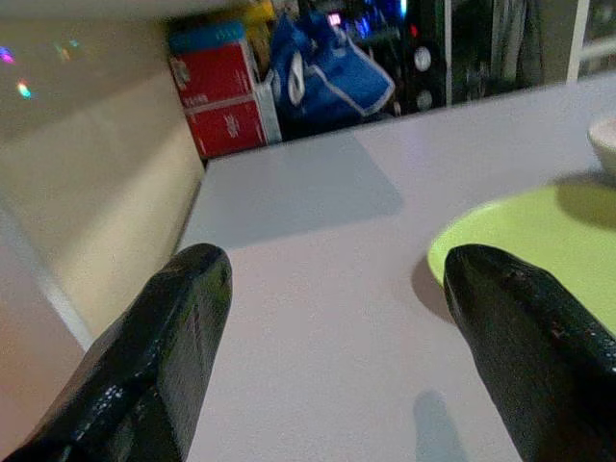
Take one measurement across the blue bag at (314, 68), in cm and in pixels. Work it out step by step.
True span ≈ 23.9 cm
Edge pixels: (270, 73), (374, 62)
Span in pixels = sqrt((374 - 270)^2 + (73 - 62)^2) = 105 px
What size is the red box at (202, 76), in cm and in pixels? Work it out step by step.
True span ≈ 15.1 cm
Edge pixels: (176, 83), (250, 66)
Span in pixels = sqrt((250 - 176)^2 + (83 - 66)^2) = 76 px
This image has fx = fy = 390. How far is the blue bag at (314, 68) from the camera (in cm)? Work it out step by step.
Distance from the camera = focal length * true span / span in pixels = 390 * 23.9 / 105 = 88.8 cm
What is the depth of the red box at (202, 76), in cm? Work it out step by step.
Distance from the camera = focal length * true span / span in pixels = 390 * 15.1 / 76 = 77.5 cm
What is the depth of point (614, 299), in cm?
27.3
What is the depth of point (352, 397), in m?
0.257
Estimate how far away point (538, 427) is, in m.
0.068
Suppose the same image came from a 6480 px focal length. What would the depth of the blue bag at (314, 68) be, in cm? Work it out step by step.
Distance from the camera = focal length * true span / span in pixels = 6480 * 23.9 / 105 = 1475.0 cm
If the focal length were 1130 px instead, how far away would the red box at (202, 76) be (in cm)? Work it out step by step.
Distance from the camera = focal length * true span / span in pixels = 1130 * 15.1 / 76 = 224.5 cm
